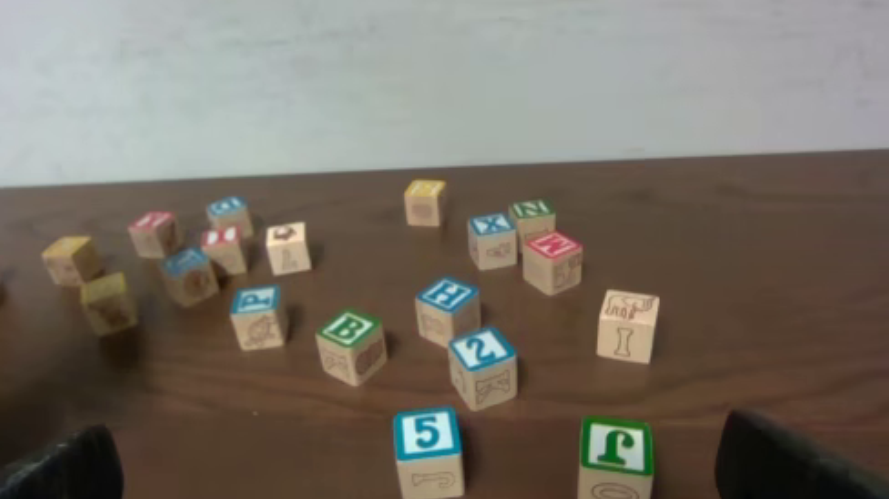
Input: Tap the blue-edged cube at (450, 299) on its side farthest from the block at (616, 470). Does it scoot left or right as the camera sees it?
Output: right
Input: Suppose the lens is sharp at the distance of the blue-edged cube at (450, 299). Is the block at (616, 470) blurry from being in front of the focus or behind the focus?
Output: in front of the focus
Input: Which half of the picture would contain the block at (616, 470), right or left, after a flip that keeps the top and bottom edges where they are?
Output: left
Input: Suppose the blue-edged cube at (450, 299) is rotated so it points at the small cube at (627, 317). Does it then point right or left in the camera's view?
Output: right
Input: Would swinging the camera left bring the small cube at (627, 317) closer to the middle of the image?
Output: no
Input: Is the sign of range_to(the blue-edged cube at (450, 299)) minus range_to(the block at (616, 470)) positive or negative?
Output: positive
